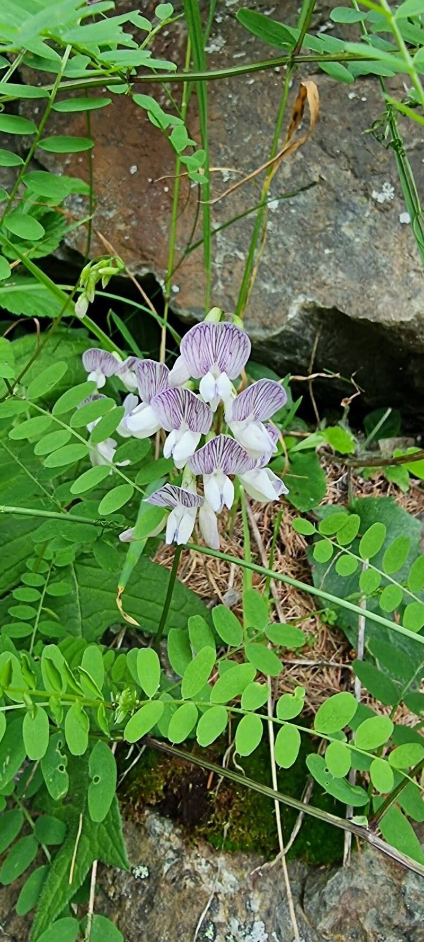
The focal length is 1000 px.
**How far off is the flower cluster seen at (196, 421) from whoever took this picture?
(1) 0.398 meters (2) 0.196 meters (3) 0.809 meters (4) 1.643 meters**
2

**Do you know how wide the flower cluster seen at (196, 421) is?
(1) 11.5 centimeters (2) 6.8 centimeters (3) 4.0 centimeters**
3

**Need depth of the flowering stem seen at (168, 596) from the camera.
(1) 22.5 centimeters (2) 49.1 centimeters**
1

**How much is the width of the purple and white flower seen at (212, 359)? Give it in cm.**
1.3 centimeters

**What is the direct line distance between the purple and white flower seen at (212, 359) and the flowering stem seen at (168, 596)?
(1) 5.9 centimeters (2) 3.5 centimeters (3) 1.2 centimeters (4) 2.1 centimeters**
1

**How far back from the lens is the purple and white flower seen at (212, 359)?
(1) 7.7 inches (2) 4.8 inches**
1

